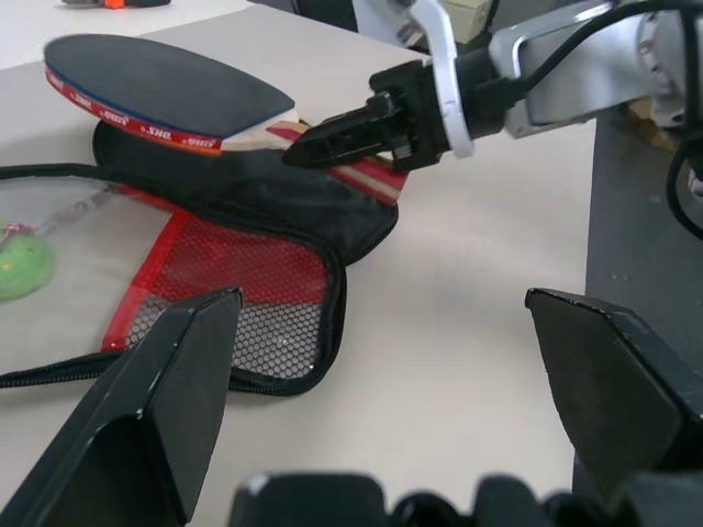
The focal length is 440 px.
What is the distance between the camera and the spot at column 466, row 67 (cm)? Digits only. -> 22.9
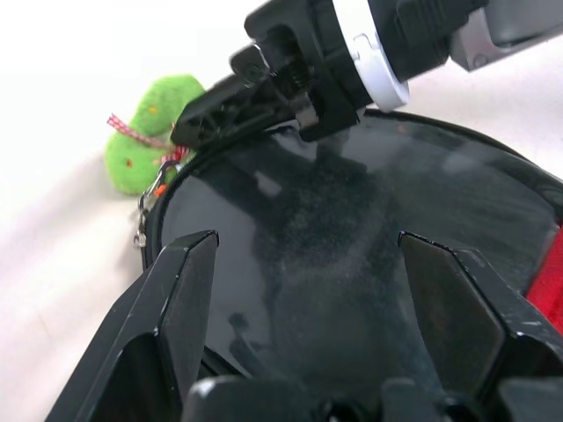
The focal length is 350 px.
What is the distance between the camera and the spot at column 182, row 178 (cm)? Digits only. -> 17.2
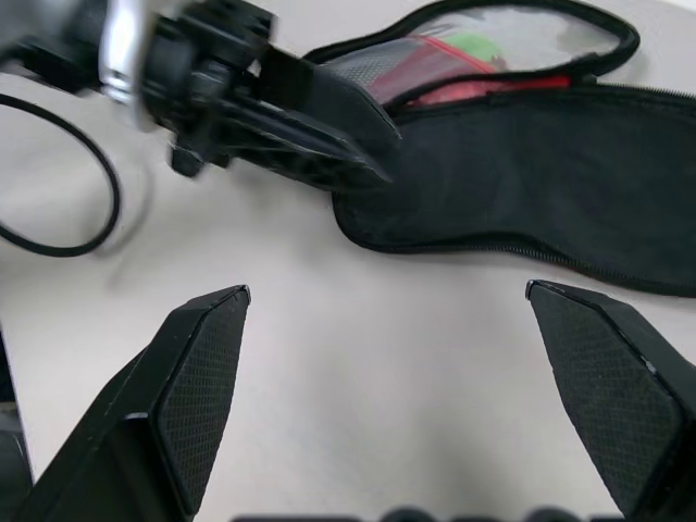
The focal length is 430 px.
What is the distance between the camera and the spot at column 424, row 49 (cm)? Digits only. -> 32.9
